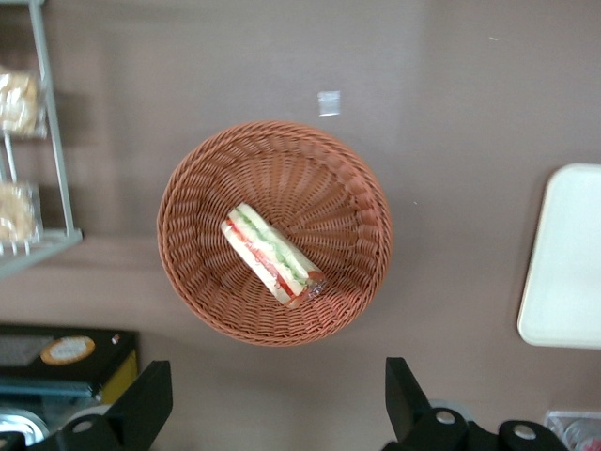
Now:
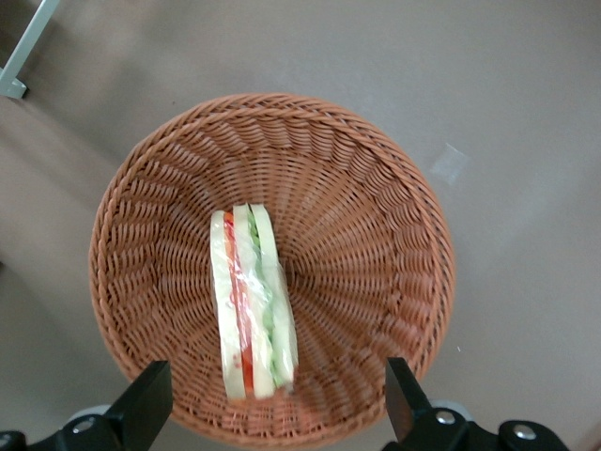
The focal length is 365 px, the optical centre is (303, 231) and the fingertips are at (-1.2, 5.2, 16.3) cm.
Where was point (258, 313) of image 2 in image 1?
[273, 258]
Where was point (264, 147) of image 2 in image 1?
[244, 157]
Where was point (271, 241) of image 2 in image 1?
[260, 219]
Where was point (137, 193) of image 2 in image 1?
[176, 212]
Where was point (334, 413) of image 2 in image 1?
[362, 286]
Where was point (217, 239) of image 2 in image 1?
[230, 236]
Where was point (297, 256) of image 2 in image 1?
[285, 219]
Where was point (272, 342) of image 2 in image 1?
[288, 266]
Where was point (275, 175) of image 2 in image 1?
[256, 170]
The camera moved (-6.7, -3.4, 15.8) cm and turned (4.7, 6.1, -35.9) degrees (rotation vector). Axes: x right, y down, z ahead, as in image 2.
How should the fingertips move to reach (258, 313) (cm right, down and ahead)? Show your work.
Same point in image 1: (273, 258)
Lens distortion: small
With the camera's turn undone = (273, 258) rotated by (-4.7, -6.1, 35.9) degrees = (216, 252)
Parallax in y = 252 - 313 = -61 px
Pixels from centre = 252 - 231 = 21 px
Depth = (focal length * move down - pixels from centre * move ahead) / parallax = (365 * (-3.4) - 21 * 15.8) / (-61) = (-1241 - 331.8) / (-61) = -1572.8 / (-61) = 25.8 cm
Right of the camera = (x - centre x) * depth / focal length = (258 - 303) * 25.8 / 365 = -3.2 cm
Down from the camera = (y - centre y) * depth / focal length = (313 - 231) * 25.8 / 365 = 5.8 cm
From the fingertips = (right, down, depth) - fingertips = (-3.2, 5.8, 25.8) - (-1.2, 5.2, 16.3) = (-2.0, 0.6, 9.5) cm
Between the fingers? no
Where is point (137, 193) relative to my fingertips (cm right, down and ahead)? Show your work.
Same point in image 1: (176, 212)
Lens distortion: too large to triangulate
Depth ~ 29.4 cm
Right of the camera = (x - centre x) * depth / focal length = (137 - 303) * 29.4 / 365 = -13.4 cm
Down from the camera = (y - centre y) * depth / focal length = (193 - 231) * 29.4 / 365 = -3.1 cm
From the fingertips = (right, down, depth) - fingertips = (-13.4, -3.1, 29.4) - (-1.2, 5.2, 16.3) = (-12.2, -8.3, 13.1) cm
Between the fingers? no
